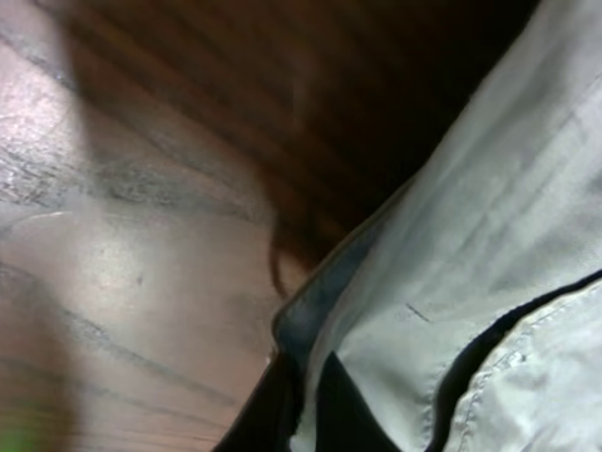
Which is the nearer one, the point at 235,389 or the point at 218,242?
the point at 218,242

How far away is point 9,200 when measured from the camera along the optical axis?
3.58 inches

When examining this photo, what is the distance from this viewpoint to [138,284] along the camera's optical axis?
0.113m

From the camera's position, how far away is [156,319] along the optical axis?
0.400 ft

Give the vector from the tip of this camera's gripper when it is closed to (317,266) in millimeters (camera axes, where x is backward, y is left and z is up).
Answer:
(-33, -7, 21)

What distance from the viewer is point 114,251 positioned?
10.6 centimetres

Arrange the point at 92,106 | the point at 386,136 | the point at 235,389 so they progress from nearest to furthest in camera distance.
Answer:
the point at 92,106, the point at 386,136, the point at 235,389

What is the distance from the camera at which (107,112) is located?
0.087 meters

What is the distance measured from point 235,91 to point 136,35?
2.3 cm

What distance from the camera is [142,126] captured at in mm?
91

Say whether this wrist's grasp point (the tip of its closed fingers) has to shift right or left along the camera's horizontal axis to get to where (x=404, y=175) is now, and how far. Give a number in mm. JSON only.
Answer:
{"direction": "right", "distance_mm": 32}

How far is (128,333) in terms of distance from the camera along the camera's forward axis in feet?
0.399

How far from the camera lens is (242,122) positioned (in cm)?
9.7

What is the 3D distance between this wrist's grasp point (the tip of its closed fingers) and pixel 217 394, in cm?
6.7

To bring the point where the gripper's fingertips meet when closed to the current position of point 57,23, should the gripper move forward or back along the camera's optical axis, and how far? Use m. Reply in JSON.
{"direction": "back", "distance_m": 0.019}

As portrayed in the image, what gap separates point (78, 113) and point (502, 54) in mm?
106

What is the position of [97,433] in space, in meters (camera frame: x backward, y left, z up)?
(-0.141, 0.072, -0.073)

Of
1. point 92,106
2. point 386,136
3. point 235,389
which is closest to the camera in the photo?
point 92,106

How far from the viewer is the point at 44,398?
0.412 feet

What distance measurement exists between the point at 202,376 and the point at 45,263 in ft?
0.216

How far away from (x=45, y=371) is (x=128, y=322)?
30mm

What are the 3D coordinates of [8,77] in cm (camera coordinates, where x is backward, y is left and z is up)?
(-7.9, 5.7, 2.9)

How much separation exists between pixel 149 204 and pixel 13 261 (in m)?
0.036

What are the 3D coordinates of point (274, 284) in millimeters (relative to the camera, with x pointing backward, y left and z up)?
(-128, 8, -18)

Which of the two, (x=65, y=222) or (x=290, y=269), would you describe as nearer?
(x=65, y=222)

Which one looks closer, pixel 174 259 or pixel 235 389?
pixel 174 259
